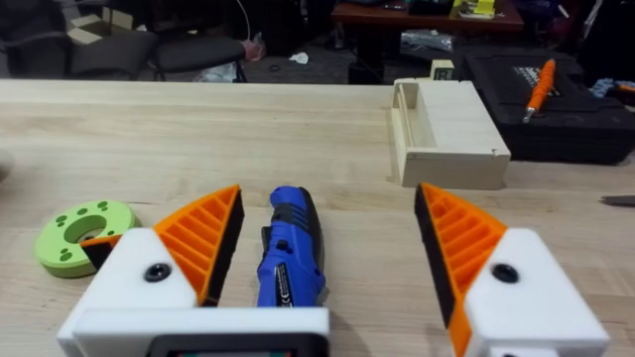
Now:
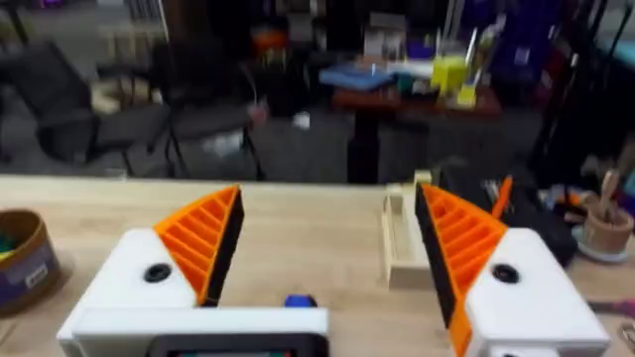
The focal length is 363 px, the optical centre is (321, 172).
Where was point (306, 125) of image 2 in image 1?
[303, 63]
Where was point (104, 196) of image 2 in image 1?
[59, 97]
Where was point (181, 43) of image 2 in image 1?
out of view
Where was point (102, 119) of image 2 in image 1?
[79, 47]
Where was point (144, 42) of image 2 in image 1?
out of view
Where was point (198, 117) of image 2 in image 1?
[186, 47]
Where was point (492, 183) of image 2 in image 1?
[529, 70]
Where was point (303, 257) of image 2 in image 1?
[296, 154]
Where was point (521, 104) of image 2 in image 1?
[534, 39]
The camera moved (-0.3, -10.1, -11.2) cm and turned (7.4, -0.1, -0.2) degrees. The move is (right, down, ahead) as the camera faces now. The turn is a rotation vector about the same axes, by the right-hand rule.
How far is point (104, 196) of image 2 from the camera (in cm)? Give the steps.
Match in image 1: (59, 97)
Lens distortion: small
With the camera's turn undone = (59, 97) rotated by (-7.4, 0.1, 0.2) degrees = (65, 144)
Parallax in y = 144 - 196 = -52 px
Pixels from centre = 144 - 172 = -28 px
Depth = (focal length * move down - pixels from centre * move ahead) / parallax = (363 * (-10.1) - (-28) * (-11.2)) / (-52) = (-3666.3 - 313.6) / (-52) = -3979.9 / (-52) = 76.5 cm
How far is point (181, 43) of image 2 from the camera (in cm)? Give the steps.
Match in image 1: out of view, so can't triangulate
Depth by eye: about 217.8 cm
